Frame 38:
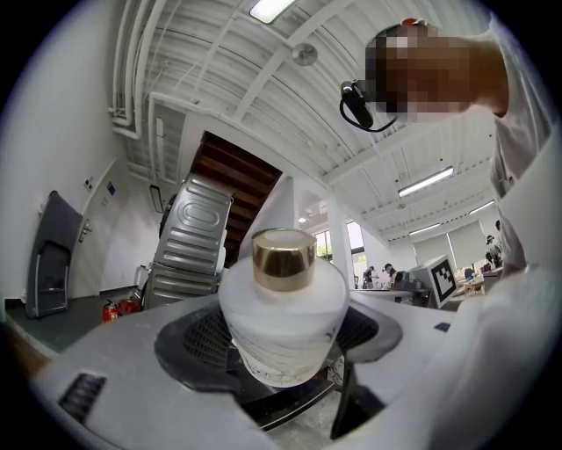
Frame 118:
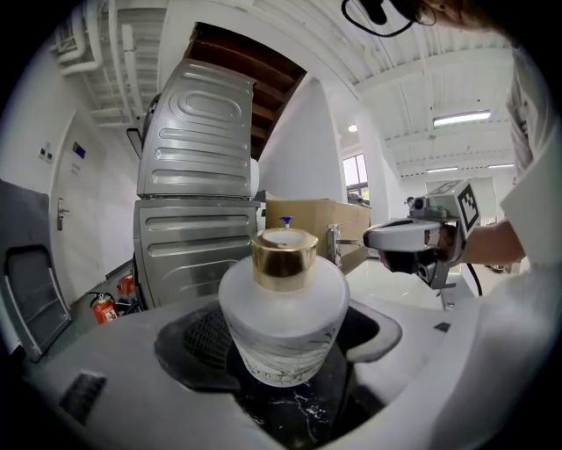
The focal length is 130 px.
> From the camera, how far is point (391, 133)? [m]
2.08
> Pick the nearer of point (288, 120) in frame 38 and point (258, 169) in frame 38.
point (288, 120) in frame 38
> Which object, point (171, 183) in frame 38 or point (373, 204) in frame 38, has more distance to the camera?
point (373, 204) in frame 38
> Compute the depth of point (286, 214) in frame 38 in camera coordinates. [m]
1.83
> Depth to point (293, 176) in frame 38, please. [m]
1.96
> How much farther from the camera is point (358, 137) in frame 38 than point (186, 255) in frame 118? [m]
1.05
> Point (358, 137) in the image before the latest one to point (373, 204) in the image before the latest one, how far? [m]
1.99
